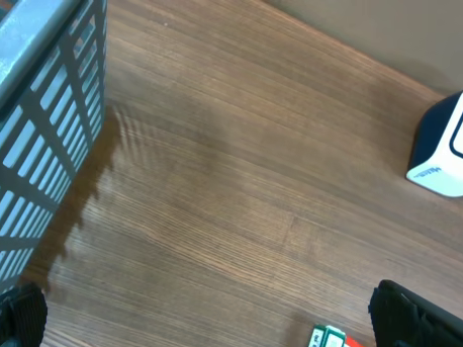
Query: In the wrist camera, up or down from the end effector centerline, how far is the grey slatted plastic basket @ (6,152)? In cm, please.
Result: up: 1.6 cm
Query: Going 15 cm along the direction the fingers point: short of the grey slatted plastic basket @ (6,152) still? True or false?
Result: false
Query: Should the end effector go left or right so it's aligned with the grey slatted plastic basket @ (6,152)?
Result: left
